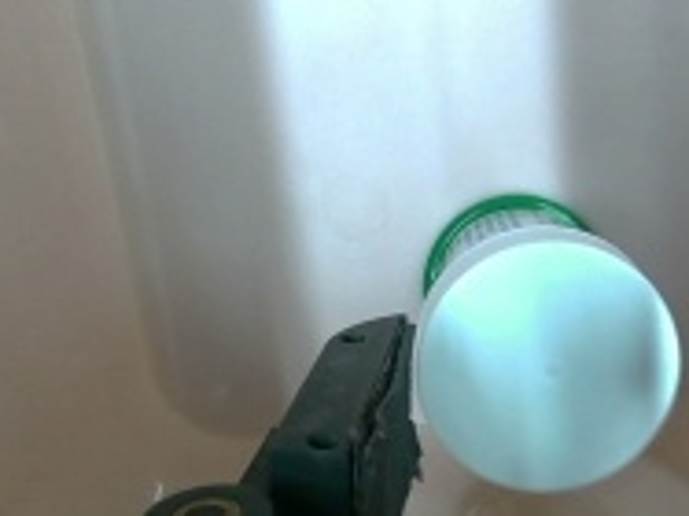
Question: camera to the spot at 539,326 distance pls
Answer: 11.2cm

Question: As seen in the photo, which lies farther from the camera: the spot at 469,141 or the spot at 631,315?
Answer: The spot at 469,141

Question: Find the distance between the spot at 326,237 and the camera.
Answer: 17.1cm

